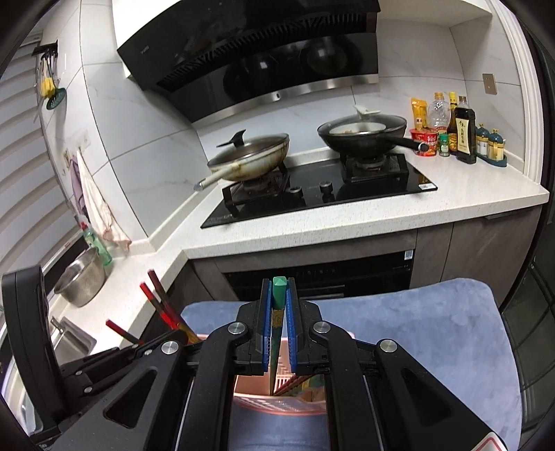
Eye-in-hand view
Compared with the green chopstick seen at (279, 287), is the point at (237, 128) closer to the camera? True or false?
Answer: false
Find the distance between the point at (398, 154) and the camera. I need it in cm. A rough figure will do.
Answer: 60 cm
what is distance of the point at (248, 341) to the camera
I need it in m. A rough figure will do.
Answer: 0.07 m
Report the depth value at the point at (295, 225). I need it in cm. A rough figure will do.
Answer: 55 cm
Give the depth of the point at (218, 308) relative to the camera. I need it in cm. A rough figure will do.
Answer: 46 cm
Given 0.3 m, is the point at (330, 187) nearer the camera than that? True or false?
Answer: false
